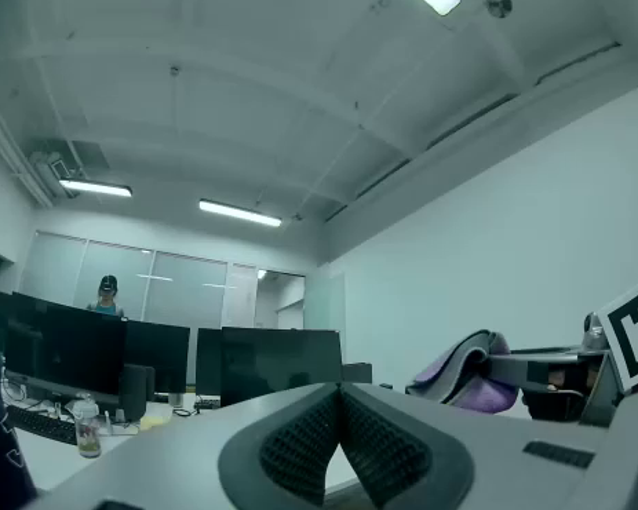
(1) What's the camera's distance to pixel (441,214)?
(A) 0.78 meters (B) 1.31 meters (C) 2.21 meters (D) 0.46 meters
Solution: C
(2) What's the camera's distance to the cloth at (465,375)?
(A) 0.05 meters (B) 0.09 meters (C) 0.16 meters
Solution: C
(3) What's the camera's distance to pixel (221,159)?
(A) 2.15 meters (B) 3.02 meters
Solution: B
